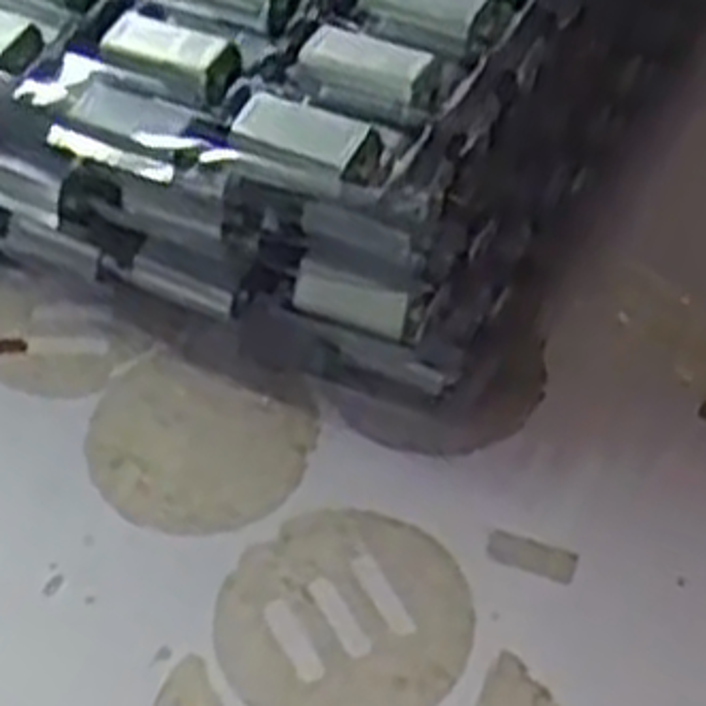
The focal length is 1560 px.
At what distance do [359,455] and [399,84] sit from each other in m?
0.094

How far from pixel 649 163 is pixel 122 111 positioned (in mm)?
159

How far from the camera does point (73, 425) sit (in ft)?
1.229

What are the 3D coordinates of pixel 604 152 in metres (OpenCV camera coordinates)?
(0.066, -0.053, 0.412)

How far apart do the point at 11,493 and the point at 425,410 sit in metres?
0.099

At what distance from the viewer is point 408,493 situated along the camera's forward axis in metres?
0.359

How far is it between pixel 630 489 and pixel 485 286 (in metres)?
0.058

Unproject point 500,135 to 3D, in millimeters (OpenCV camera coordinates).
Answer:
(33, -49, 355)

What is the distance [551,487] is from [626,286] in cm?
6.1

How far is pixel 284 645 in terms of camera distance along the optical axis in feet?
1.102

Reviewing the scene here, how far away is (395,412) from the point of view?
0.370 meters

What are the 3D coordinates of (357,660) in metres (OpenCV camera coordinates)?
(0.001, 0.065, 0.334)

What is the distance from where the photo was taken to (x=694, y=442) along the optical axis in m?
0.365

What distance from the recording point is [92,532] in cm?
35.5

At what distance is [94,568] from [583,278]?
13.9 cm

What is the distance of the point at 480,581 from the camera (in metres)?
0.344

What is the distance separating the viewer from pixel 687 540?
1.134 ft

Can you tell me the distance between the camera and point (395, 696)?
1.075 ft
